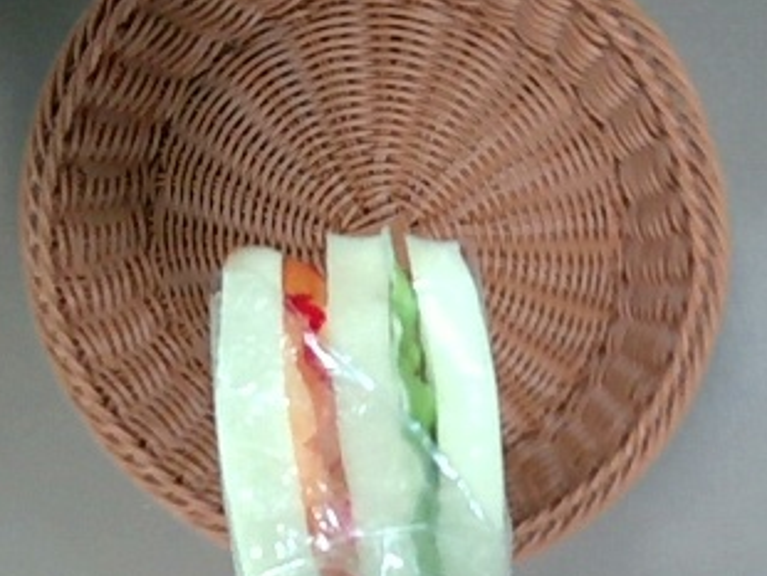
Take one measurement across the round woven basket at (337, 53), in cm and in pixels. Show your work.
Physical span ≈ 29.0 cm
Edges: (22, 194), (727, 229)
Span in the image = sqrt((727 - 22)^2 + (229 - 194)^2) = 706 px
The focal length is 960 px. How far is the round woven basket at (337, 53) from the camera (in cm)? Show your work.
Depth = focal length * physical span / span in the image = 960 * 29.0 / 706 = 39.4 cm
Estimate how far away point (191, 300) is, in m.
0.444
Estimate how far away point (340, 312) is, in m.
0.156
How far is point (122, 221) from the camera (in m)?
0.426
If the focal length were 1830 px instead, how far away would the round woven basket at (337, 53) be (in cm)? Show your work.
Depth = focal length * physical span / span in the image = 1830 * 29.0 / 706 = 75.2 cm
